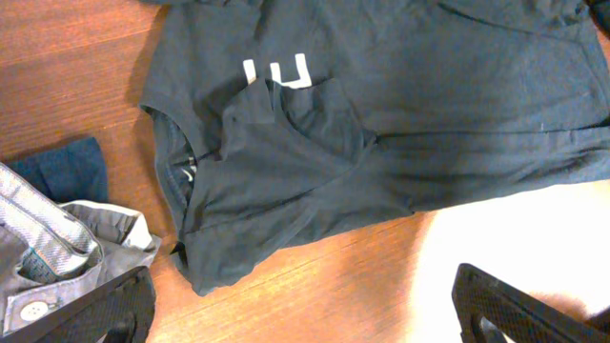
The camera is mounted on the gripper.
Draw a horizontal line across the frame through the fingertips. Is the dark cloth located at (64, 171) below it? No.
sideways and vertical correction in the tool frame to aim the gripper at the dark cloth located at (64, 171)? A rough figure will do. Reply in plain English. Move the gripper 26 cm to the left and 7 cm down.
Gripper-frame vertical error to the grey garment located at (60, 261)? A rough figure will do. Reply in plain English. Move the gripper 11 cm down.
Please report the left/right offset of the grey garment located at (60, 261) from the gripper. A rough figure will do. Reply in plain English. Should be 20 cm to the left.
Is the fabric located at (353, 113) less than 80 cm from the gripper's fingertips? Yes
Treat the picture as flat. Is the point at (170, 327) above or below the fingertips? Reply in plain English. In the picture, the point at (170, 327) is below the fingertips.
